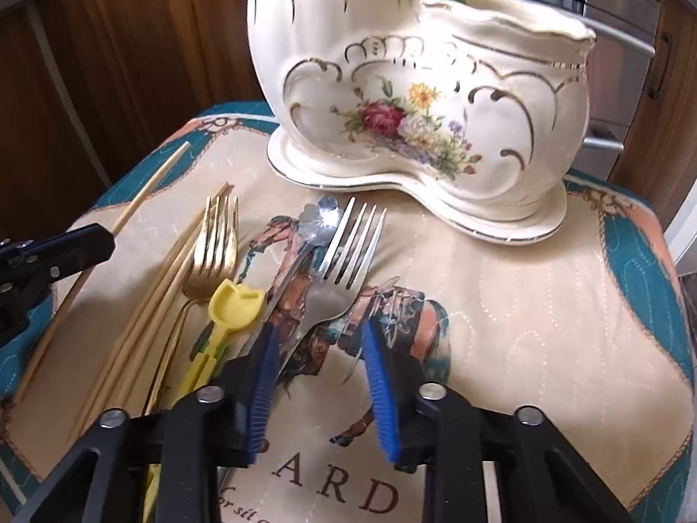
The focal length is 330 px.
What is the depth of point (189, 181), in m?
0.224
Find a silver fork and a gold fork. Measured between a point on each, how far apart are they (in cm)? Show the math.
Silver fork: pixel (335, 285), depth ~ 15.7 cm
Gold fork: pixel (215, 253), depth ~ 17.8 cm
Difference across the image ~ 6.7 cm
Depth difference = 17.8 - 15.7 = 2.1 cm
Total distance = sqrt(difference across the image**2 + depth difference**2) = sqrt(6.7**2 + 2.1**2) = 7.0 cm
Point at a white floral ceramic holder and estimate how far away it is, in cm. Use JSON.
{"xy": [455, 104], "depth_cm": 10.9}
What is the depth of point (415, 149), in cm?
14.4
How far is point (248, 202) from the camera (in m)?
0.202
